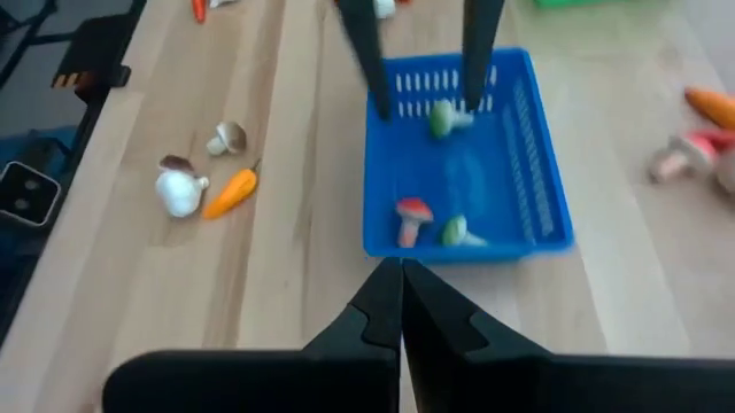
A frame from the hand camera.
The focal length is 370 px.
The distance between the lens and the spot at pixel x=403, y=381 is 22.9 cm.
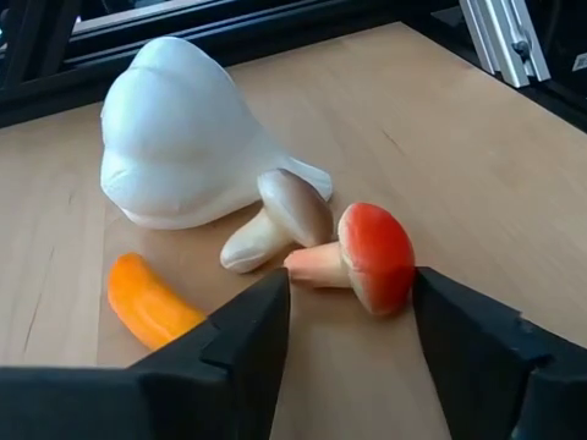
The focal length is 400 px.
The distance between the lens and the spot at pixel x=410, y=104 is 18.3 cm.
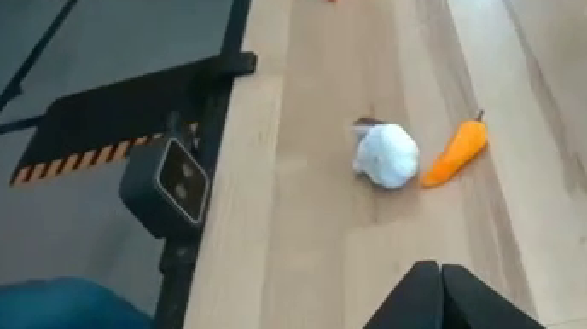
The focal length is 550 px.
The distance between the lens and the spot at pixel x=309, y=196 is 34.7 cm.
